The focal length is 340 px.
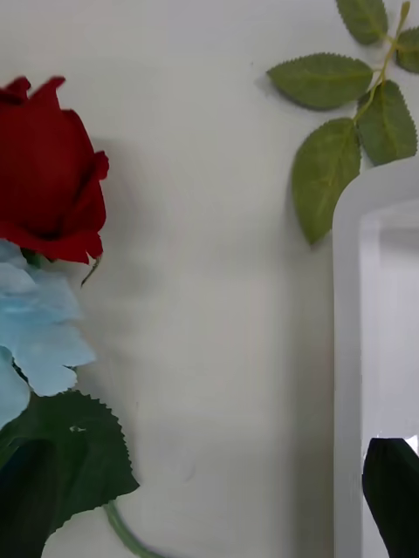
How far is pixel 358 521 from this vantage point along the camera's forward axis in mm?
179

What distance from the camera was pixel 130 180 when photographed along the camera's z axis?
180 millimetres

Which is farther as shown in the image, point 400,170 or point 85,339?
point 85,339

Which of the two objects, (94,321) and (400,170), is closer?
(400,170)

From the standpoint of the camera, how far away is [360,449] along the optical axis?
0.562ft

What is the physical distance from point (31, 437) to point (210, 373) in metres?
0.10

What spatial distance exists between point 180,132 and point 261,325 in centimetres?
11.5

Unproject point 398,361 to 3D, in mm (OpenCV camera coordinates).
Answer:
(119, 50, 209)

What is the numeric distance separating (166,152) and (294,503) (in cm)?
22.0

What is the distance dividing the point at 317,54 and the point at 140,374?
0.671 ft

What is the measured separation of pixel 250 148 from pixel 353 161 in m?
0.06

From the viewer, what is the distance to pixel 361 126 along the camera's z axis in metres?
0.20

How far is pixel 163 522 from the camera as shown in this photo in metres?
0.20

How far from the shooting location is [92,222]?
15.3 cm

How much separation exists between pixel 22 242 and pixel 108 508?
0.16 m

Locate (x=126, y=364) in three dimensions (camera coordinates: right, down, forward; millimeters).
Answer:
(-43, 46, 186)

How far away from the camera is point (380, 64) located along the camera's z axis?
19.6 cm

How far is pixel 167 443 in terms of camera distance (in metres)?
0.19

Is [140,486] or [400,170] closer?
[400,170]

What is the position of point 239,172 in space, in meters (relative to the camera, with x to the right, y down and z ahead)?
(0.019, -0.060, 0.189)

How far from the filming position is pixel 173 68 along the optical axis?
18.0 cm
